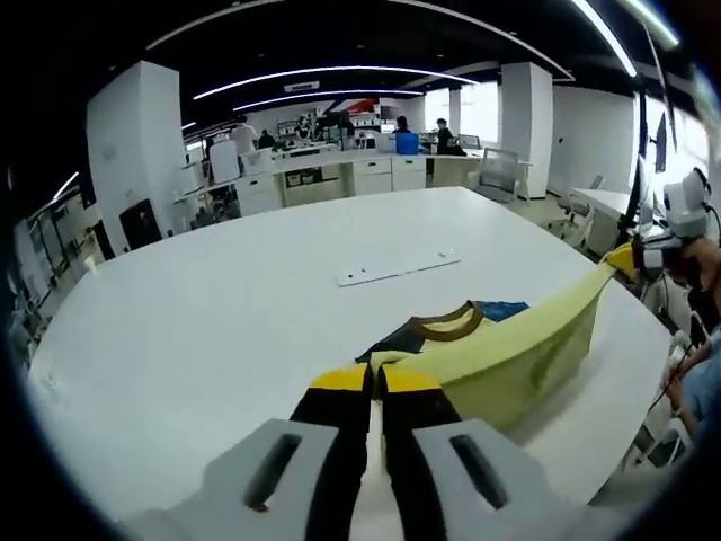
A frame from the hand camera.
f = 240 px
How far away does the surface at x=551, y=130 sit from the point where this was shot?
2.82 m
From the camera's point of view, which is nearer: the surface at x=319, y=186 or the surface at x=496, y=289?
the surface at x=496, y=289
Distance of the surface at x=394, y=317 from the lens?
0.42 m
